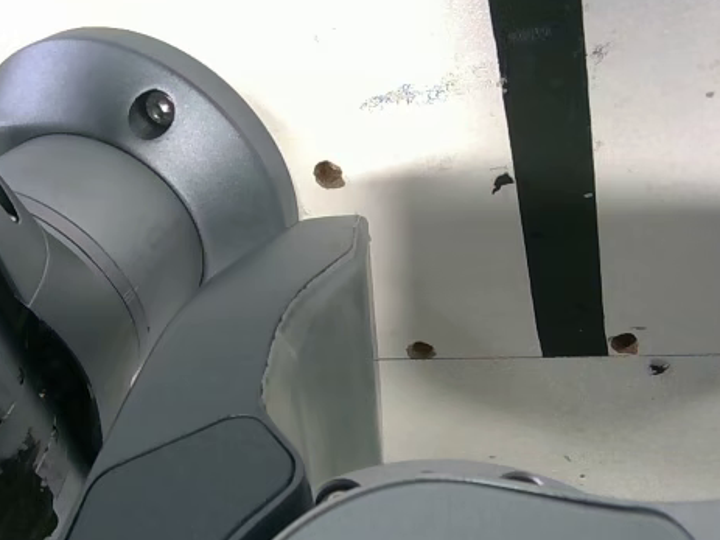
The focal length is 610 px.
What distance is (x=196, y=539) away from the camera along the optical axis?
0.062m

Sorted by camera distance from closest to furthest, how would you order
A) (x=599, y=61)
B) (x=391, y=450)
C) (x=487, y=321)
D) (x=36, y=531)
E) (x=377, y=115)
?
(x=36, y=531), (x=599, y=61), (x=377, y=115), (x=487, y=321), (x=391, y=450)

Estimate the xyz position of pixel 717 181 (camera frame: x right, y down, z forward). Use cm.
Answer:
(8.9, -2.2, 15.1)

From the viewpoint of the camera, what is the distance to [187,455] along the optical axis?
0.231 ft

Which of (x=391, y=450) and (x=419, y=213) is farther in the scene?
(x=391, y=450)

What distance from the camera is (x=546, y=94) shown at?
0.489 ft

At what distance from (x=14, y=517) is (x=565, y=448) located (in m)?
0.176

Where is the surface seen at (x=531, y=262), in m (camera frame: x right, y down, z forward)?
(0.050, -0.002, 0.178)

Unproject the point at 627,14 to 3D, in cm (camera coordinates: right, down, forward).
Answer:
(6.0, -5.7, 13.5)

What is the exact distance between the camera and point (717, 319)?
17.3cm

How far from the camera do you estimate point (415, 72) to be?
6.07 inches

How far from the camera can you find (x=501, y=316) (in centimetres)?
19.2

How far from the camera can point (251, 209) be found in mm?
175

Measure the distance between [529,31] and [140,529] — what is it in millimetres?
130

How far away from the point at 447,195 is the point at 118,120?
0.091 metres

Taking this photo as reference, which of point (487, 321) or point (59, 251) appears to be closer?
point (59, 251)

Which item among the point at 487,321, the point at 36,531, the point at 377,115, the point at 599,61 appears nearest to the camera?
the point at 36,531

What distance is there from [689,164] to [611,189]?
0.74 inches

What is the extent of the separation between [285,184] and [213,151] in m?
0.023

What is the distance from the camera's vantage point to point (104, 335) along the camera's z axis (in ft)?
0.449

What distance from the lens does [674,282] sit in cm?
17.0

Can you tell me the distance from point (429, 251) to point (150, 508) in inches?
5.14
